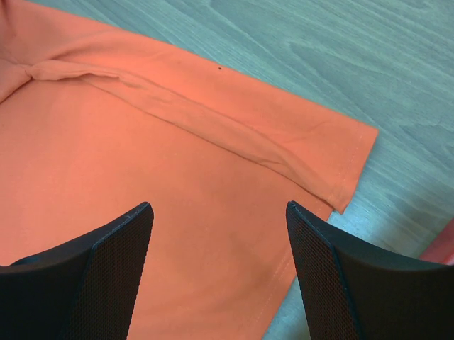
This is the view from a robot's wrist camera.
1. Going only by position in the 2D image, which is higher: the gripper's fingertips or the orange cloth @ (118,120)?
The orange cloth @ (118,120).
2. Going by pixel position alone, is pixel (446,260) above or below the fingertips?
Below.
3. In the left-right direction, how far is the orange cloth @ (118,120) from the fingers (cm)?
Left by 11.6 centimeters.
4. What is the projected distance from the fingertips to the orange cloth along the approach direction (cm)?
About 16.4 centimeters.
